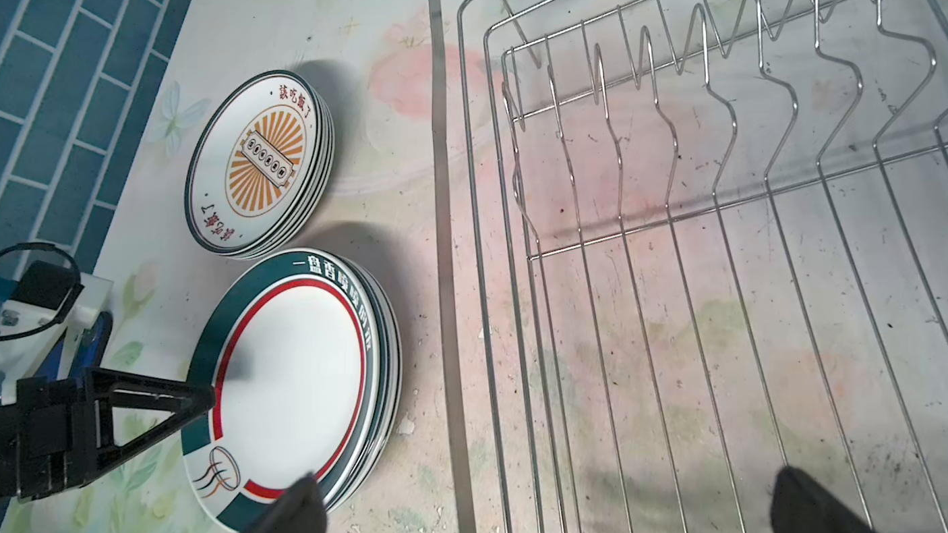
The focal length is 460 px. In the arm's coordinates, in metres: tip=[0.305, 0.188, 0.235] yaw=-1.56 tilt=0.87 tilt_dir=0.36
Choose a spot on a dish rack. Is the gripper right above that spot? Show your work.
Dish rack: pixel (817, 198)
Going straight down, the gripper lands at: (669, 433)
Offset right in the image ≈ 0.106 m
Offset up in the image ≈ 0.132 m
Image right, in the arm's axes = (cos(yaw), sin(yaw)) = (cos(-1.56), sin(-1.56)) = (0.011, -1.000)
Image up, in the arm's axes = (-sin(yaw), cos(yaw)) = (1.000, 0.011)
Move = offset right * image right + offset up * image up = 0.106 * (0.011, -1.000) + 0.132 * (1.000, 0.011) = (0.133, -0.105) m
New position = tip + move = (0.305, 0.188) + (0.133, -0.105) = (0.438, 0.083) m
Distance to move = sqrt(0.133^2 + (-0.105)^2) = 0.169 m
Lined up (within 0.02 m)? 0.169 >= 0.02, so no
